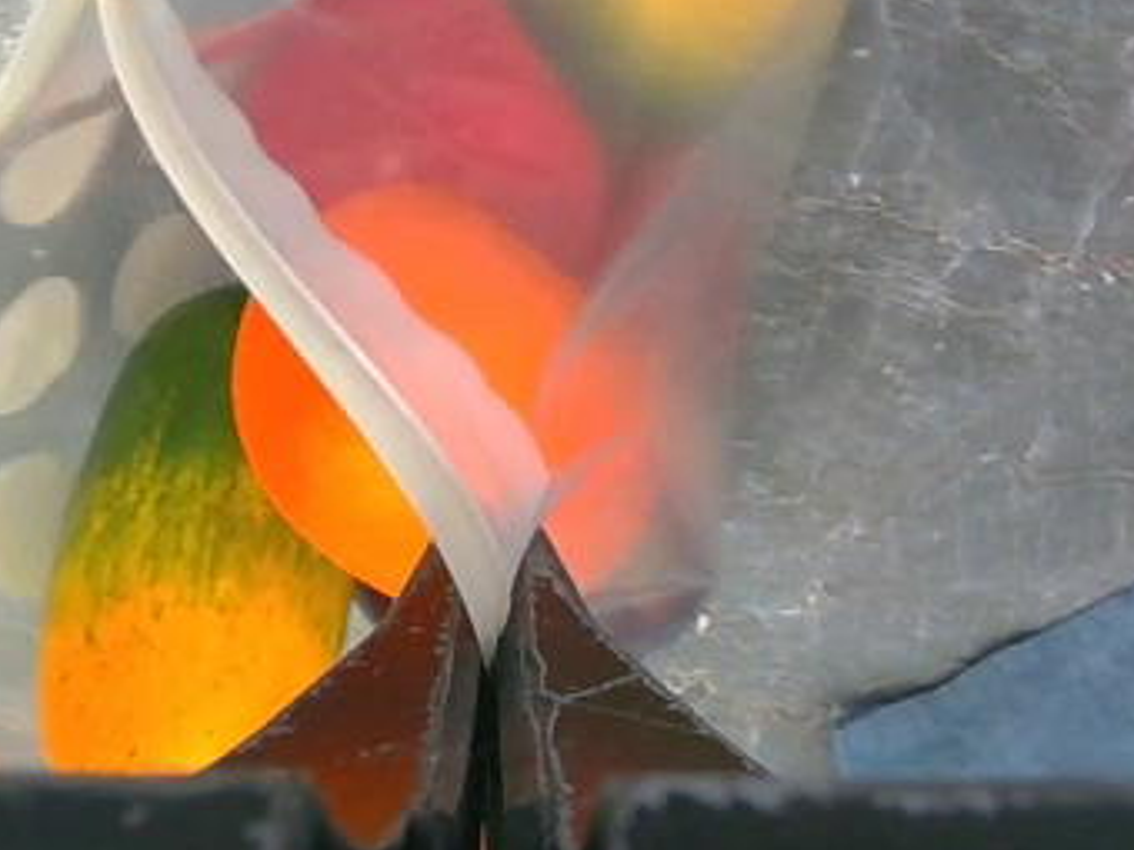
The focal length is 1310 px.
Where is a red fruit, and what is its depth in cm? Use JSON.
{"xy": [398, 75], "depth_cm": 31.4}
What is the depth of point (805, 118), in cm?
35.0
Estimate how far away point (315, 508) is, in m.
0.207
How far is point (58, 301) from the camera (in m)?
0.348
